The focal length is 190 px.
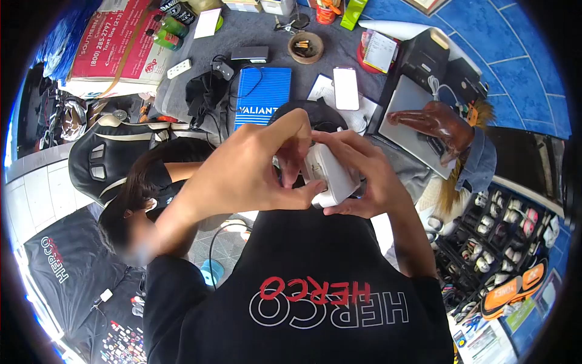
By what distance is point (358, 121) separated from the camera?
22.27 inches

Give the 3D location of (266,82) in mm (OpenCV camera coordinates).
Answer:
(-83, -321, 537)

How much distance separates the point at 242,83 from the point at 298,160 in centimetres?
49.0

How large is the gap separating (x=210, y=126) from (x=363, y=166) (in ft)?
1.972

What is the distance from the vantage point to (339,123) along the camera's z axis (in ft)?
1.866

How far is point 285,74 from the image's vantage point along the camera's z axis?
52.7cm

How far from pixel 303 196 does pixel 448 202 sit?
690 millimetres

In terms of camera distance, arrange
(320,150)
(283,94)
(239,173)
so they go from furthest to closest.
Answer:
1. (283,94)
2. (320,150)
3. (239,173)

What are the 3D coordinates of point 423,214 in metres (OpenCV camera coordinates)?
(1.174, 0.283, 1.343)

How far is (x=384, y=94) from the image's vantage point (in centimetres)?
51.0

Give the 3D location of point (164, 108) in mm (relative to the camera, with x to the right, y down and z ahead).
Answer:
(-540, -312, 611)

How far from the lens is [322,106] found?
56.6cm

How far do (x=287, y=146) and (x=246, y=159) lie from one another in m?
0.062

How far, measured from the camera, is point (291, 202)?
16.8cm

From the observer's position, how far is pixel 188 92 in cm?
54.2

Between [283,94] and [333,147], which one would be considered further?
[283,94]

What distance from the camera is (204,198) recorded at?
0.166 metres

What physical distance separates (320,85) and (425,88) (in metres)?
0.359

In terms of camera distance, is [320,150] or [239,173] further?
[320,150]

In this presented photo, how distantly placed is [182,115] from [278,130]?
66.8cm

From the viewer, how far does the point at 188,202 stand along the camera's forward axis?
17.1cm

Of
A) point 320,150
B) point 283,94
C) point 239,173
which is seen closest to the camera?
point 239,173
